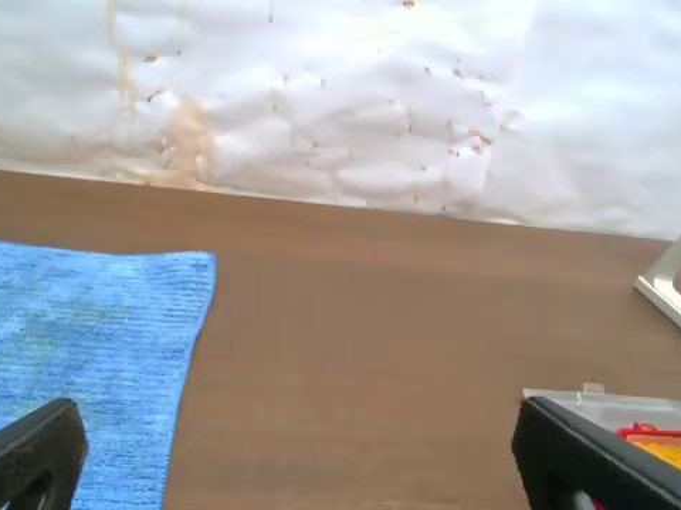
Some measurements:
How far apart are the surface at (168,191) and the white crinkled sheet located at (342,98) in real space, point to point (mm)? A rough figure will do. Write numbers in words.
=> Two hundred fifty millimetres.
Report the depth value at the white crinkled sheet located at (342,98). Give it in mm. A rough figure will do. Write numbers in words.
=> Five hundred sixty-eight millimetres.
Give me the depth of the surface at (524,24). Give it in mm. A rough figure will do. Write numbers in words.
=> Five hundred fifty-four millimetres.
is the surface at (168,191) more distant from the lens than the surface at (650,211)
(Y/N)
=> N.
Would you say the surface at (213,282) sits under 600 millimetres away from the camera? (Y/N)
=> Y.
